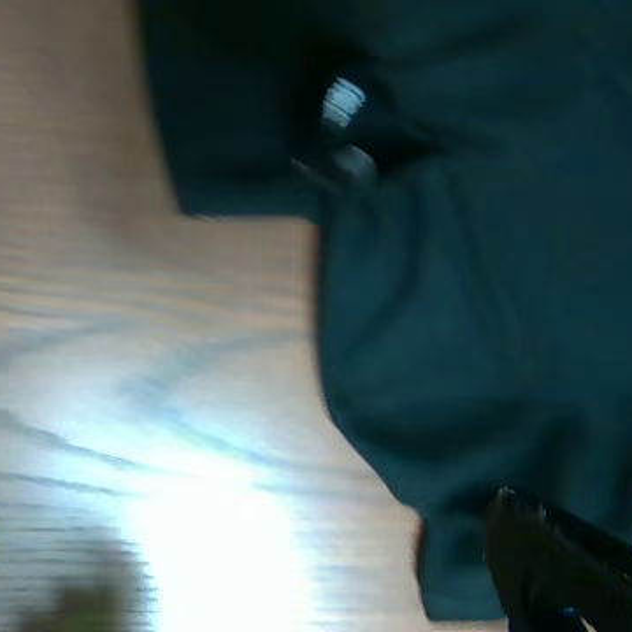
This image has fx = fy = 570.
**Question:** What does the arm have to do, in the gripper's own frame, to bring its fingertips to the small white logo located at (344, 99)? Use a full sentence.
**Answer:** The TCP reaches the small white logo located at (344, 99) after a tool-frame translation of 5 cm to the right, 5 cm up and 23 cm forward.

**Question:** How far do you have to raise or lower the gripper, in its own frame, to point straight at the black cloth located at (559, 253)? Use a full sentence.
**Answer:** For the arm to point straight at the black cloth located at (559, 253), its up/down shift in gripper coordinates is 3 cm down.

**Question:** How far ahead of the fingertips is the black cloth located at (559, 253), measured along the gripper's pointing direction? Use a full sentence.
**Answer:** Along where the gripper points, the separation between its tips and the black cloth located at (559, 253) is 22 cm.

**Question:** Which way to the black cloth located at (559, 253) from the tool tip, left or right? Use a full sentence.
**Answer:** The black cloth located at (559, 253) is positioned to the gripper's right.

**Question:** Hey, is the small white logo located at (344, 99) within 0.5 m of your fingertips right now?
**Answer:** yep

